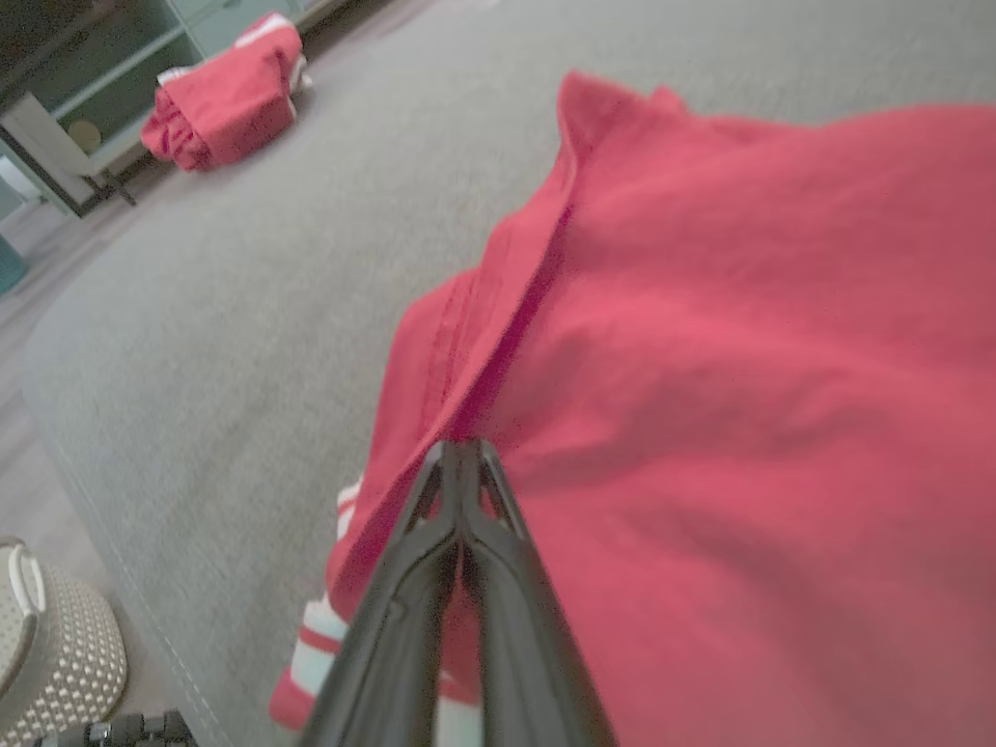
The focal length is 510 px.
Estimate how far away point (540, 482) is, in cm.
10.2
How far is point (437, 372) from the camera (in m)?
0.116
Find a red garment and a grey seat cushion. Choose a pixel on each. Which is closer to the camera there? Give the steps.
Red garment: at (226, 112), depth: about 35.8 cm
Grey seat cushion: at (212, 343), depth: about 24.9 cm
Comparison: 24.9 < 35.8
Closer to the camera: grey seat cushion
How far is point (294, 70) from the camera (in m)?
0.369
